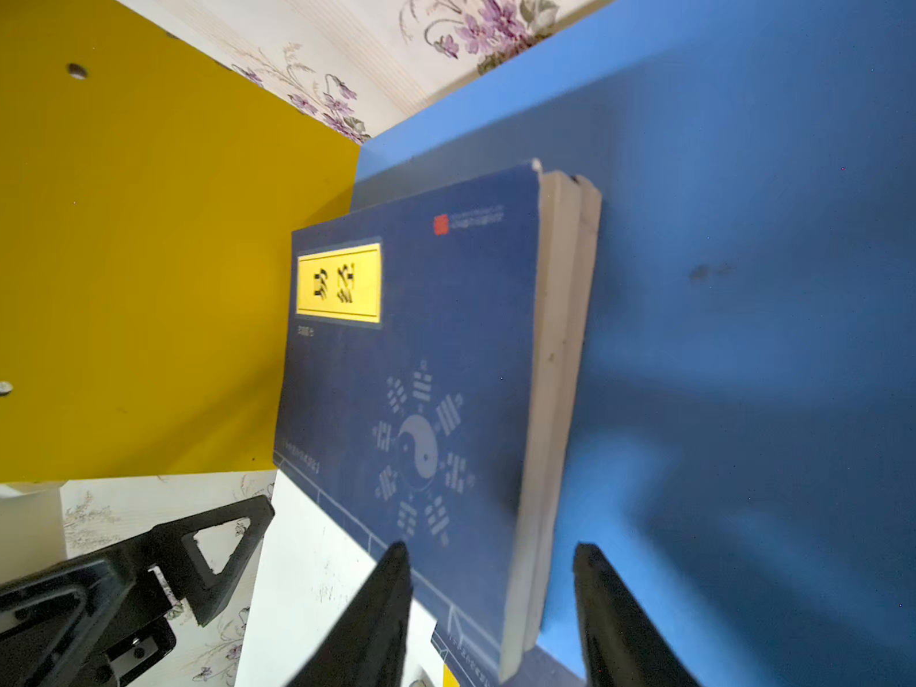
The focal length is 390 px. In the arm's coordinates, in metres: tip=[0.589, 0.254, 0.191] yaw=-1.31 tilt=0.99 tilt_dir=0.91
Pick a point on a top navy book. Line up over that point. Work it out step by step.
Top navy book: at (408, 367)
Going straight down, the gripper lands at: (522, 551)
Offset right in the image ≈ -0.044 m
Offset up in the image ≈ 0.052 m
Image right, in the arm's axes = (cos(yaw), sin(yaw)) = (cos(-1.31), sin(-1.31)) = (0.258, -0.966)
Image up, in the arm's axes = (-sin(yaw), cos(yaw)) = (0.966, 0.258)
Move = offset right * image right + offset up * image up = -0.044 * (0.258, -0.966) + 0.052 * (0.966, 0.258) = (0.039, 0.056) m
New position = tip + move = (0.589, 0.254) + (0.039, 0.056) = (0.628, 0.310) m
Length of the move = sqrt(0.039^2 + 0.056^2) = 0.068 m
Lined up already (within 0.02 m)? 0.068 >= 0.02, so no
